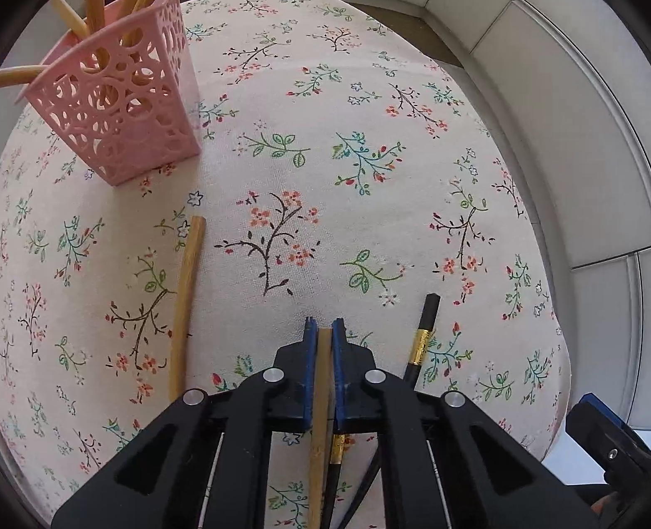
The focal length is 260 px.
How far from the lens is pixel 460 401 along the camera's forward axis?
64 millimetres

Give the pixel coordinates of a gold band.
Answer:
[424,338]

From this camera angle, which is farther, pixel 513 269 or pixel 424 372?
pixel 513 269

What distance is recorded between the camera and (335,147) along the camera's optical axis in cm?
14.9

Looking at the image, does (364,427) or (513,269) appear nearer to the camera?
(364,427)

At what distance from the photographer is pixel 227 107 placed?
143 mm

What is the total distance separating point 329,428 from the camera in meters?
0.116

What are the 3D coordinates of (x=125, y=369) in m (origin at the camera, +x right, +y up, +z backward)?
(-0.113, -0.059, -0.103)

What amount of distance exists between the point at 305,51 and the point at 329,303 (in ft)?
0.691

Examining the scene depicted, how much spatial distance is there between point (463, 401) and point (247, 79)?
0.227 metres

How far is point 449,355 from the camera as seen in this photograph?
137 millimetres

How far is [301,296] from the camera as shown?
129mm

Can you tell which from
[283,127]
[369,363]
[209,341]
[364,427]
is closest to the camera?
[364,427]

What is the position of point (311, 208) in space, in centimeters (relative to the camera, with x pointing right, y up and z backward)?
(-0.8, 3.0, -13.8)

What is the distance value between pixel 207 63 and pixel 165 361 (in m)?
0.223

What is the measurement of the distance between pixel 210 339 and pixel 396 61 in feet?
0.906

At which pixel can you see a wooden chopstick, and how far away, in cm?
(320,408), 11.6 cm

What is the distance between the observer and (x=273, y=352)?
12.1 cm

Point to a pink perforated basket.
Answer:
(114, 105)

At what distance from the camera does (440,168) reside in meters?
0.161
